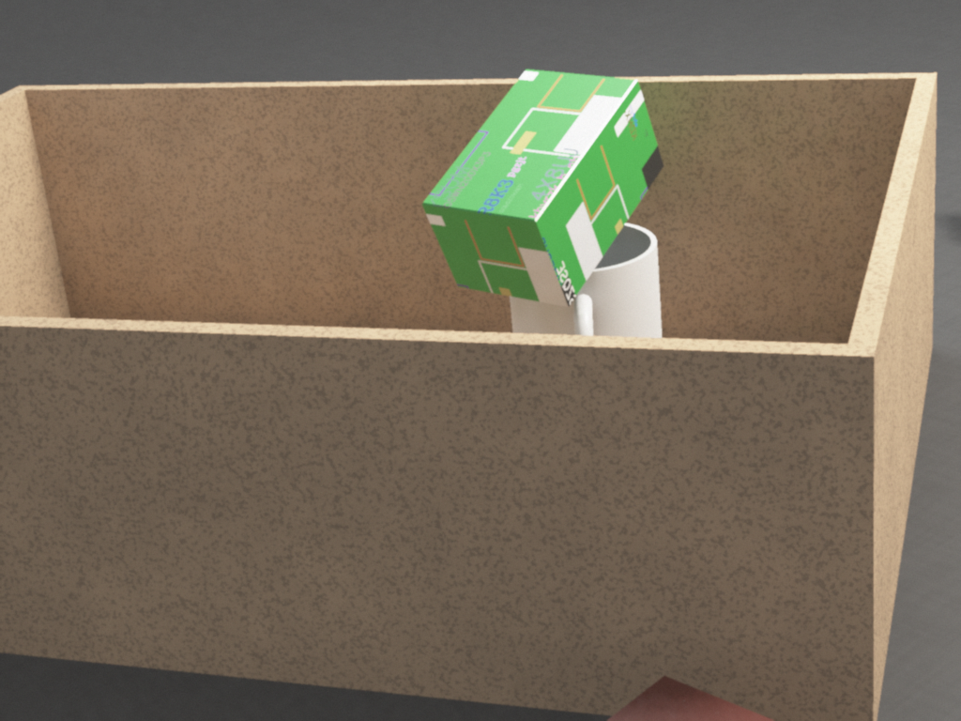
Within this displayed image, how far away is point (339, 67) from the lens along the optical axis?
1845 mm

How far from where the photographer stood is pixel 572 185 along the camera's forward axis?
0.886 meters

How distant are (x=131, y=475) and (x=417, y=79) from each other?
3.567ft

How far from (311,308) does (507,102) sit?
0.830 feet

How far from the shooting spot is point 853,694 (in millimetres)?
672

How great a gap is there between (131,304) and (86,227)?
0.201 ft

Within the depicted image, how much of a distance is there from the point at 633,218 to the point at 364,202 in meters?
0.177

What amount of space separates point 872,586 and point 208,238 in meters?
0.611

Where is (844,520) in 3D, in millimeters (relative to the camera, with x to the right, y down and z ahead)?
(139, 61, 642)

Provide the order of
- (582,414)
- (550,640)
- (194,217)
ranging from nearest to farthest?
(582,414)
(550,640)
(194,217)

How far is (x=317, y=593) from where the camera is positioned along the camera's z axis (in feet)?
2.399

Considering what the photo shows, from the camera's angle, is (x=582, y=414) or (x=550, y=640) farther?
(x=550, y=640)

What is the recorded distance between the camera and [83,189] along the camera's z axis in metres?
1.146

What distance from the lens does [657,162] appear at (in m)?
0.955

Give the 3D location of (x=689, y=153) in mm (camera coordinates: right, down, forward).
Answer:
(125, -124, 1010)

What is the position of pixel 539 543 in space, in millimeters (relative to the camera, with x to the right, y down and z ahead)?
(24, 74, 687)

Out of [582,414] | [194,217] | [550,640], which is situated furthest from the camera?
[194,217]

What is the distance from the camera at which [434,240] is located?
1.084 meters

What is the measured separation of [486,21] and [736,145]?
3.414ft

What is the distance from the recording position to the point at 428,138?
105.6cm

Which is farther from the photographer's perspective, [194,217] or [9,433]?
[194,217]

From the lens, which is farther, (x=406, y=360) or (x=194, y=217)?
(x=194, y=217)

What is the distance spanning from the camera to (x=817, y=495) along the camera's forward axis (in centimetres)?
64.1
